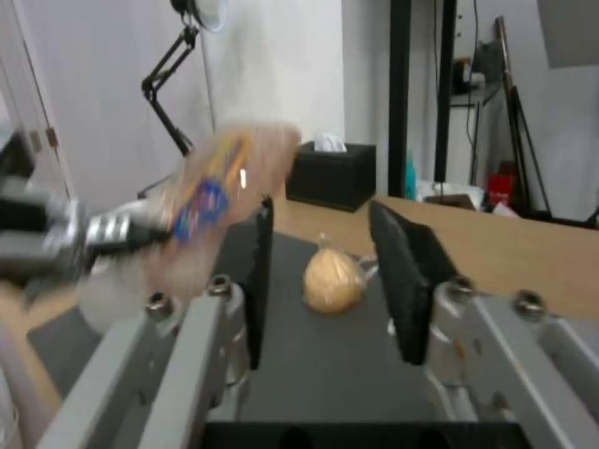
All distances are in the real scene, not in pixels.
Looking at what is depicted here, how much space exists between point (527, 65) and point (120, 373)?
2930 millimetres

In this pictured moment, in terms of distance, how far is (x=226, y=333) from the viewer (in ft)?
0.254

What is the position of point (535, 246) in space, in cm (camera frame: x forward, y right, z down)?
(51.2, 40.1, 3.0)

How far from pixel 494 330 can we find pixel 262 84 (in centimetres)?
91.0

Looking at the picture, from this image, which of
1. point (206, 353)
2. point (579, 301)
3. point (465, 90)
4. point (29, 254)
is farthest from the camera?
point (465, 90)

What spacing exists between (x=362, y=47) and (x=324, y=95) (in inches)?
5.38

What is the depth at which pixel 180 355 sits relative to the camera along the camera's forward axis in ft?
0.209

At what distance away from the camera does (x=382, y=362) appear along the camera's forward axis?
35.8 centimetres

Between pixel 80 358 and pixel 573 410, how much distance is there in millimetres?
508

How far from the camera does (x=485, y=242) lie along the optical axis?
0.538m

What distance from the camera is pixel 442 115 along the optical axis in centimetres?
125.7

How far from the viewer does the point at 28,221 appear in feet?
0.633

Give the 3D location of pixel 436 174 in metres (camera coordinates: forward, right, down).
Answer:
(1.372, 0.617, -0.164)

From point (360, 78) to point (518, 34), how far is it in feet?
7.138

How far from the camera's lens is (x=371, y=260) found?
508mm

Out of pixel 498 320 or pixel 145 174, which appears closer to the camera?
pixel 498 320

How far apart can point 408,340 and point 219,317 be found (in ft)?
0.185

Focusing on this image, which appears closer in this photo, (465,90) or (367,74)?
(367,74)

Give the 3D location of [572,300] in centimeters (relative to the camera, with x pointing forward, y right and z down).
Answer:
(40.0, 36.2, 7.8)

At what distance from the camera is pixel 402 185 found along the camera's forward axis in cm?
88.8

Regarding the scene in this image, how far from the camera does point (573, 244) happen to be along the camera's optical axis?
50.2 centimetres

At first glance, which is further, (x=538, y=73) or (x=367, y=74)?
(x=538, y=73)

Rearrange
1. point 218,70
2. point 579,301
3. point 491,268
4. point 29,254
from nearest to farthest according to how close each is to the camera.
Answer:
point 29,254, point 579,301, point 491,268, point 218,70
